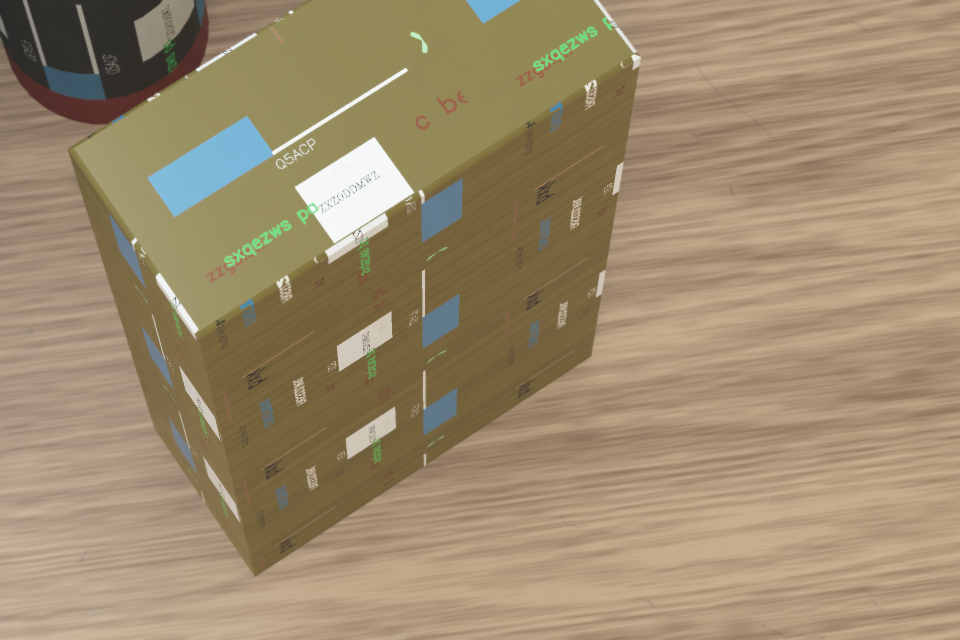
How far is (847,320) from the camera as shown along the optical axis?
0.674 m

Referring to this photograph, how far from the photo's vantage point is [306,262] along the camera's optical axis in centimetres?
49.9

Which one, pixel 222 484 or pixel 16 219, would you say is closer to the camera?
pixel 222 484

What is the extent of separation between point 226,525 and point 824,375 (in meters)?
0.133

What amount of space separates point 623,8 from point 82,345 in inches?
5.58

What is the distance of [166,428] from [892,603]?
0.156m

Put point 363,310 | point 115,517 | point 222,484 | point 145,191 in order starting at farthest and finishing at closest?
point 115,517 → point 222,484 → point 363,310 → point 145,191

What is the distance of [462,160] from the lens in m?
0.504

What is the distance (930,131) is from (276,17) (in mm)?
147

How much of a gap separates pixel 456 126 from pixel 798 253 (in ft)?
0.617

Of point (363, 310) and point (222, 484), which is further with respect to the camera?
point (222, 484)

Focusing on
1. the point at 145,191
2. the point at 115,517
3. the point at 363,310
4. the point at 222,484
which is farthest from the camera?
the point at 115,517

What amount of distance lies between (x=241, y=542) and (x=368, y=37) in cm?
15.8

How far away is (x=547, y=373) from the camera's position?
2.161ft

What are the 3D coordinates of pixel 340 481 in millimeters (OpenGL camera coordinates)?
(-28, -33, -629)

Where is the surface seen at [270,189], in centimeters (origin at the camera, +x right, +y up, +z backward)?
(-3.4, 2.1, -50.2)

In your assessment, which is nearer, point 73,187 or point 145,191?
point 145,191

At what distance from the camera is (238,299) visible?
0.497 metres

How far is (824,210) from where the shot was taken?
68.2cm

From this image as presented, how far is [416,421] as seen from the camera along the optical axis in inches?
24.62

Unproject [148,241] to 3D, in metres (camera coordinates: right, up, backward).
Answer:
(-0.053, 0.013, -0.499)

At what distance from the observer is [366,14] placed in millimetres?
512

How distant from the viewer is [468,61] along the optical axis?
20.06 inches
